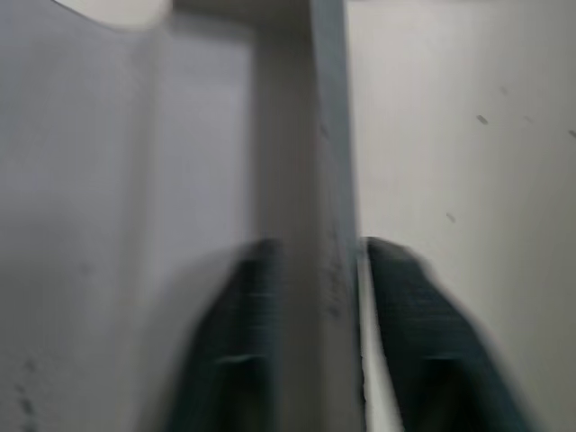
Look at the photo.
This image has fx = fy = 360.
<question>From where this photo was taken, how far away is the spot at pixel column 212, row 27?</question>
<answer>12 cm</answer>
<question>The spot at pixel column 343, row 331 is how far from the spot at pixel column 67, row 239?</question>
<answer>8 cm</answer>
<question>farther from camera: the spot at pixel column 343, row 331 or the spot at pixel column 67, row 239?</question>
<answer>the spot at pixel column 67, row 239</answer>
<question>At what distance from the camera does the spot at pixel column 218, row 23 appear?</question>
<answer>12 cm</answer>
